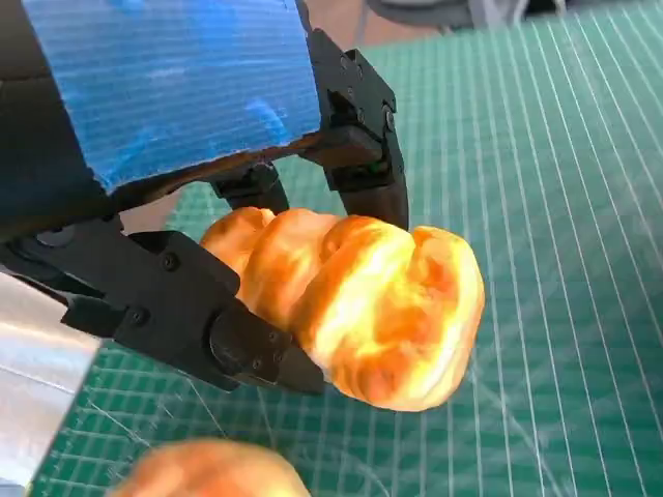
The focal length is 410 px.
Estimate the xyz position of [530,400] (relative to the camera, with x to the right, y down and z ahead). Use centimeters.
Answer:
(7.7, 5.7, 15.4)

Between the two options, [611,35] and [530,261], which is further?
[611,35]

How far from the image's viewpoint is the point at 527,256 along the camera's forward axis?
194 millimetres

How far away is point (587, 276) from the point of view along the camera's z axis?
0.18 metres

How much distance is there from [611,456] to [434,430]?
0.193 feet

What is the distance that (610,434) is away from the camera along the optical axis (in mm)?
142

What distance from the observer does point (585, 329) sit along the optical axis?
0.546 ft

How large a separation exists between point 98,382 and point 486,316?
0.620ft

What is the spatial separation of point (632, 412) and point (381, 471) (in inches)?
3.65

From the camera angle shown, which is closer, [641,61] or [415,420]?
[415,420]

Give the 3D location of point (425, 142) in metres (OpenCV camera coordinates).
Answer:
(0.062, -0.071, 0.264)

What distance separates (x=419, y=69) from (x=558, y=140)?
13.2 centimetres

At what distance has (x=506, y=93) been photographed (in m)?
0.28

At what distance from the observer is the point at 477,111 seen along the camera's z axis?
274 millimetres

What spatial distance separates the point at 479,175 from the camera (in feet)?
0.77

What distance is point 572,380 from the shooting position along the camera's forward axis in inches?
6.11

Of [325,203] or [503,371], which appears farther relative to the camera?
[325,203]
